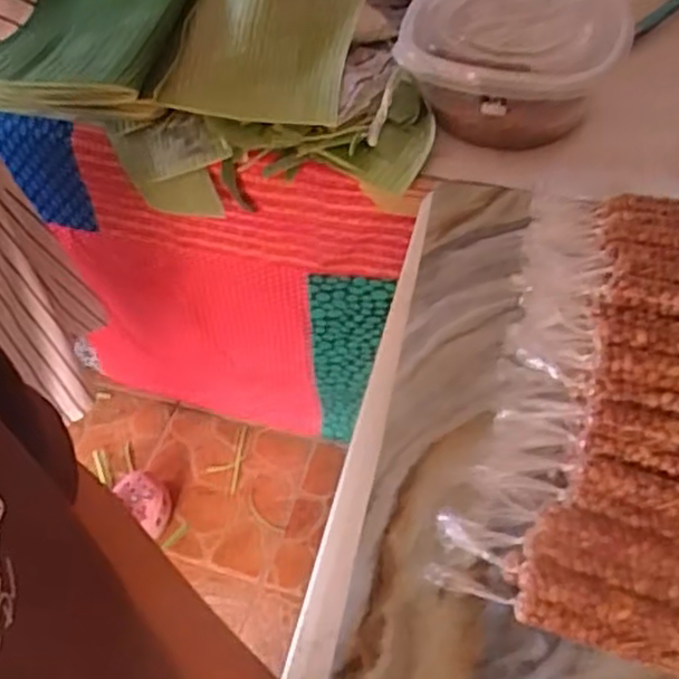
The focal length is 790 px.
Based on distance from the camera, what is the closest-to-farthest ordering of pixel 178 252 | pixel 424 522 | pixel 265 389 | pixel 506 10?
pixel 424 522
pixel 506 10
pixel 178 252
pixel 265 389

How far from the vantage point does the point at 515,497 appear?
606 millimetres

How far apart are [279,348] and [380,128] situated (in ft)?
1.47

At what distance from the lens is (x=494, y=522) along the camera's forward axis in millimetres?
615

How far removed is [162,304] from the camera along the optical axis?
128.8cm

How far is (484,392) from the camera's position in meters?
0.70

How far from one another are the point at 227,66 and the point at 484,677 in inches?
29.71

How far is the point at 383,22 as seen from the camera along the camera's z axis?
1.10 m

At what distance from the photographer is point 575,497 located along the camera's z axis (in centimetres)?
58.4

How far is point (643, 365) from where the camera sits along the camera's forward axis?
1.902ft

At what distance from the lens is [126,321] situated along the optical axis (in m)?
1.35

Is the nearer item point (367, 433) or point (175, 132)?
point (367, 433)

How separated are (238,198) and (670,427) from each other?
0.62 meters

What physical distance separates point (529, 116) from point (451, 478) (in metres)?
0.46

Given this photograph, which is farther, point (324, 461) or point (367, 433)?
point (324, 461)

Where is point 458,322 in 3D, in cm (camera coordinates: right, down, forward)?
(11.3, -1.7, 76.5)

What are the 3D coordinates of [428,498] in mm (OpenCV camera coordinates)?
(70, 125, 640)

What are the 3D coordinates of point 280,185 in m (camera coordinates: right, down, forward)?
(-0.074, -0.194, 0.991)

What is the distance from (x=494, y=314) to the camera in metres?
0.76

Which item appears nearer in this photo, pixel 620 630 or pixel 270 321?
pixel 620 630

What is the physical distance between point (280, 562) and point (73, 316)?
592 mm

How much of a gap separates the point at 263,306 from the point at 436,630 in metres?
0.70

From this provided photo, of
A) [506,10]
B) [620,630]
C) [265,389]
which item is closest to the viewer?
[620,630]
